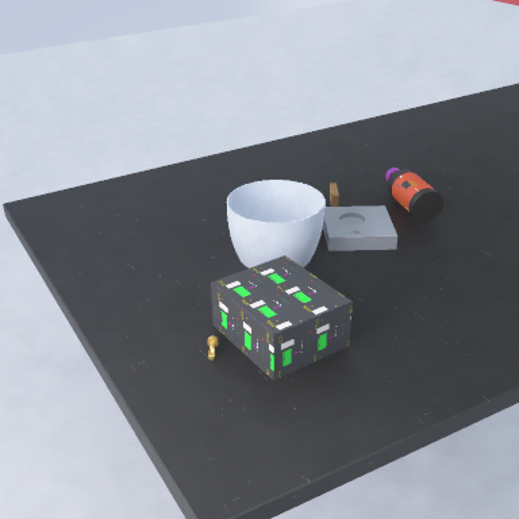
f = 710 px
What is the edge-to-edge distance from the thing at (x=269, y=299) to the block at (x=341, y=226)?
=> 157 mm
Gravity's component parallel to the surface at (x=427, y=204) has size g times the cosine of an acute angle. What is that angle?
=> 0°
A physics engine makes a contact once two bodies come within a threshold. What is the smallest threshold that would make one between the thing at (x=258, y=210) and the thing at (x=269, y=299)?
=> 48 mm
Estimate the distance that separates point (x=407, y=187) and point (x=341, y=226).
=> 161 mm
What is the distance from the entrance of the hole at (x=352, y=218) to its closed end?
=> 8 mm
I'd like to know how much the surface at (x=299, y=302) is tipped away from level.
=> 0°
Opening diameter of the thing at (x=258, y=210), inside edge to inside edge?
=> 150 mm
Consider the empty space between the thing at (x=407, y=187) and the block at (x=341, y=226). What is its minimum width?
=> 36 mm
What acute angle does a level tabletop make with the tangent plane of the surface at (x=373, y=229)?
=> 1°
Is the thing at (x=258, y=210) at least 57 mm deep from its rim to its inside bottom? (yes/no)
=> yes
